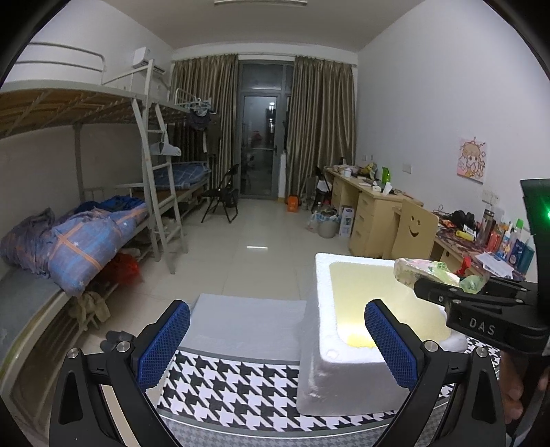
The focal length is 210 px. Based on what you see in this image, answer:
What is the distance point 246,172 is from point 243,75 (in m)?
1.88

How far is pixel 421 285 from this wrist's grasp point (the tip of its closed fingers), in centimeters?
13.6

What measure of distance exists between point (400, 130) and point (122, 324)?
318.8 centimetres

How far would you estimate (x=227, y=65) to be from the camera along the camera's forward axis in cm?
263.8

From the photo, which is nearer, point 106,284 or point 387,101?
point 106,284

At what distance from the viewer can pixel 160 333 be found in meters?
0.07

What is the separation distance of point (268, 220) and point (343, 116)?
2.26m

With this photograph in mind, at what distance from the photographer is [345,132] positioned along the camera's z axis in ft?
10.50

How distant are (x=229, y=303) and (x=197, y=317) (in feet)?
0.24

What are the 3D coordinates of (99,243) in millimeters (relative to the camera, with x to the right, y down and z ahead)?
(-897, 23, 797)

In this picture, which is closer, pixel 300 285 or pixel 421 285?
pixel 421 285

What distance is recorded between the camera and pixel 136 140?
233.4cm

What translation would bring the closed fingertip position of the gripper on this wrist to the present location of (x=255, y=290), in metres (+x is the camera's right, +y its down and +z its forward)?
(-0.160, 0.359, 1.474)

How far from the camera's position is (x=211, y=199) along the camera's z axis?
2.99 m

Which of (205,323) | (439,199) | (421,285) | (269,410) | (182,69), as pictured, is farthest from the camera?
(182,69)

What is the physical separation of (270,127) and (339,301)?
3.69m

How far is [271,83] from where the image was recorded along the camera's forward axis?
3.00 meters

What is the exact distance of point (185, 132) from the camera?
3.13 m

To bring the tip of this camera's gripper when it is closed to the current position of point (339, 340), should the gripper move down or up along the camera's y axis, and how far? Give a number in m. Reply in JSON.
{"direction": "down", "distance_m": 0.052}

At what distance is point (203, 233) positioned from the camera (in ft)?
7.96

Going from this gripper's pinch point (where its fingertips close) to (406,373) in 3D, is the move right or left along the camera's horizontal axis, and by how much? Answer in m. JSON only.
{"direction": "right", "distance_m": 0.052}

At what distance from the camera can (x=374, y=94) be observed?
2.35 m

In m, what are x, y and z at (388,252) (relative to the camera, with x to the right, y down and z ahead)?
(0.831, 0.097, 1.411)

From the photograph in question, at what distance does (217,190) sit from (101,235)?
211.6 cm

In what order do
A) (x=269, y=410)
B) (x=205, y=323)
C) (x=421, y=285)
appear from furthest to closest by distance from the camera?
1. (x=205, y=323)
2. (x=269, y=410)
3. (x=421, y=285)

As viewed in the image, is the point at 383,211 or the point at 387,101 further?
the point at 387,101

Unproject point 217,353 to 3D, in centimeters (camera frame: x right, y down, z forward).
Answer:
(-9.7, 18.7, 30.1)
